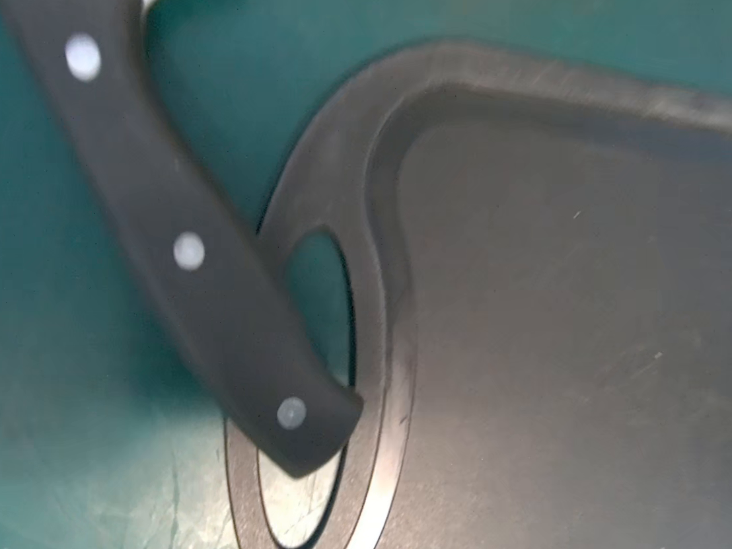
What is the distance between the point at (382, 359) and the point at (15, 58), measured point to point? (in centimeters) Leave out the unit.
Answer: 12.7
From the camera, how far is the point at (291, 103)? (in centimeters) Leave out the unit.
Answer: 13.2
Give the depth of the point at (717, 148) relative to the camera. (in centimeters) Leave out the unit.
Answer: 17.6
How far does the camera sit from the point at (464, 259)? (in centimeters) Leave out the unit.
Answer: 15.0
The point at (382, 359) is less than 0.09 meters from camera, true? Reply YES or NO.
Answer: NO
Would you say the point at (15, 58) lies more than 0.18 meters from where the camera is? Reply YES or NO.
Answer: NO
